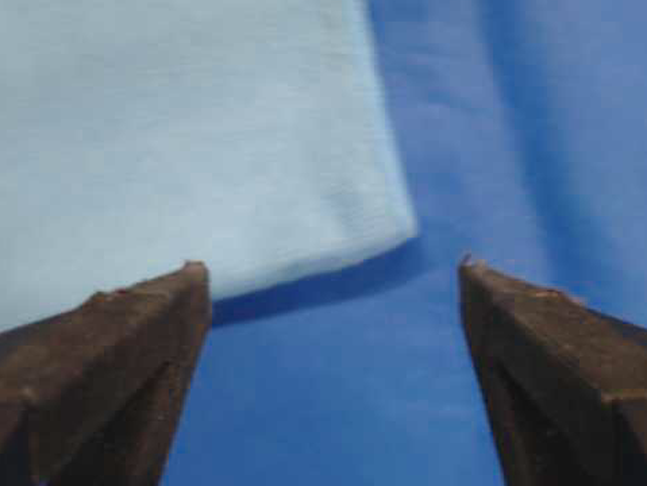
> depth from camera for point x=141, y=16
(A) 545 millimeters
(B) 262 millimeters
(B)
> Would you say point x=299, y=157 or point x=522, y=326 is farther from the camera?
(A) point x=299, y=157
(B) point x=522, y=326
(A)
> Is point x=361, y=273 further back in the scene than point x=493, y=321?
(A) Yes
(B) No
(A)
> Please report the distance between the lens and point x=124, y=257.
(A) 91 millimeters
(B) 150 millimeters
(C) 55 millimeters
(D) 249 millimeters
(D)
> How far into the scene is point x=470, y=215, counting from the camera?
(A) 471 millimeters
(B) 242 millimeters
(B)
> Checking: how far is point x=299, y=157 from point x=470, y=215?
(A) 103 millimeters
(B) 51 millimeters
(B)
